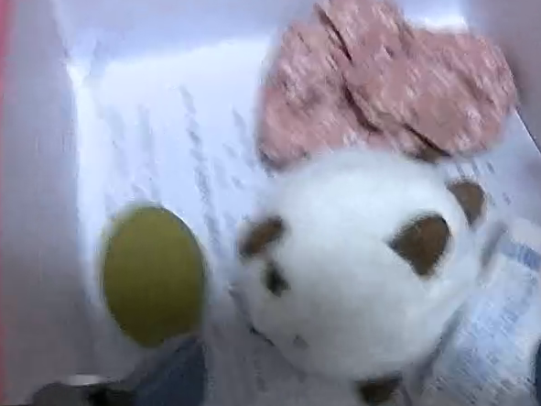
1. teleop here, will the white panda plush at (362, 251) fit between the pads at 0.1 m open?
A. No B. Yes
B
2. Camera-to-green ball at (153, 268) range?
A. 0.435 m B. 0.048 m C. 0.100 m D. 0.208 m
D
3. What distance separates the white panda plush at (362, 251) from the camera?
A. 0.062 m B. 0.036 m C. 0.107 m D. 0.183 m
D
